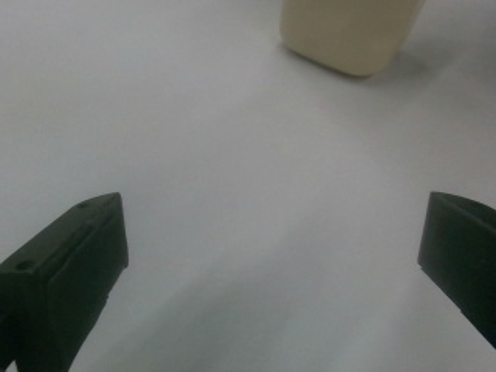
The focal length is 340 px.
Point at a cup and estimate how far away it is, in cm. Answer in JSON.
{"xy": [349, 34], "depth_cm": 20.6}
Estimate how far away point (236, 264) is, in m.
0.146
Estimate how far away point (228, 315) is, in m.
0.133
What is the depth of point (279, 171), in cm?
17.8
